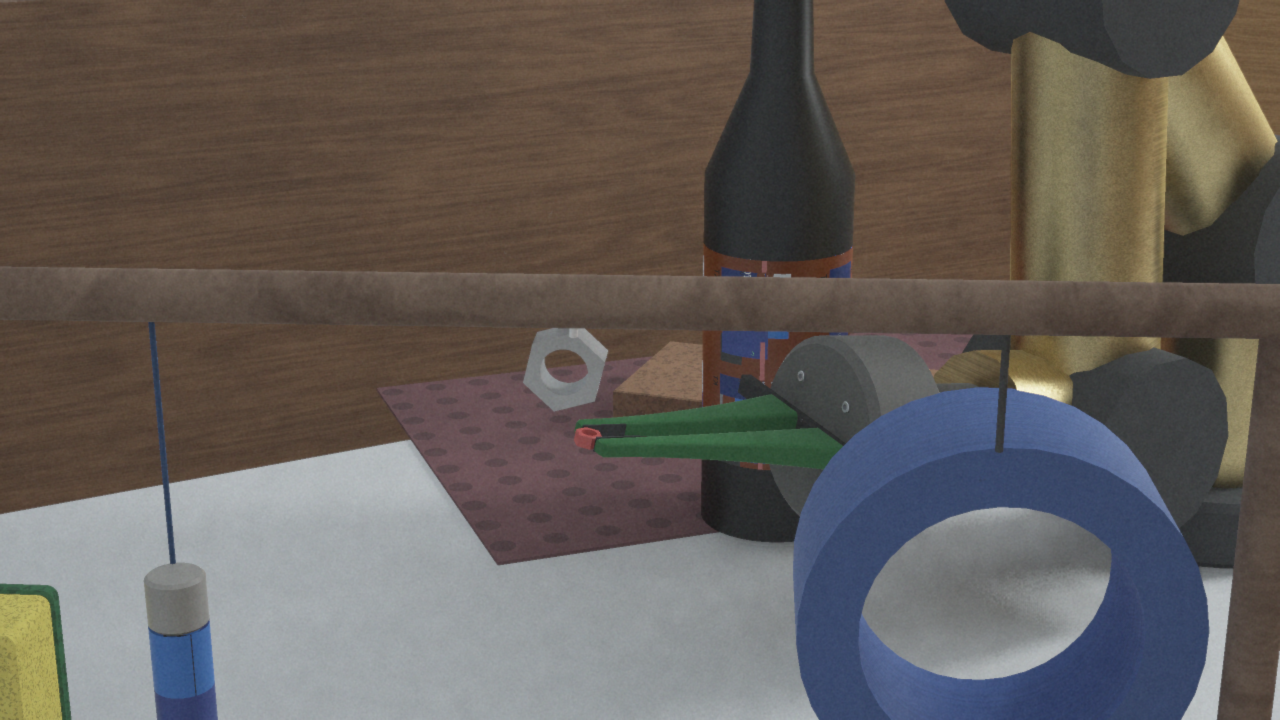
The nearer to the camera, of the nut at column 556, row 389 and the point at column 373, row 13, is the nut at column 556, row 389.
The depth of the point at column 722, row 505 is 93.6 cm.
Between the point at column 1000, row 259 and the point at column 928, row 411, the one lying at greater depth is the point at column 1000, row 259.
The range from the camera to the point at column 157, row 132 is 130.7 cm.
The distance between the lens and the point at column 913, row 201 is 166.0 cm.
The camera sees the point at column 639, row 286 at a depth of 45.2 cm.
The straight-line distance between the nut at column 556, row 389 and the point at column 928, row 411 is 10.7 cm.
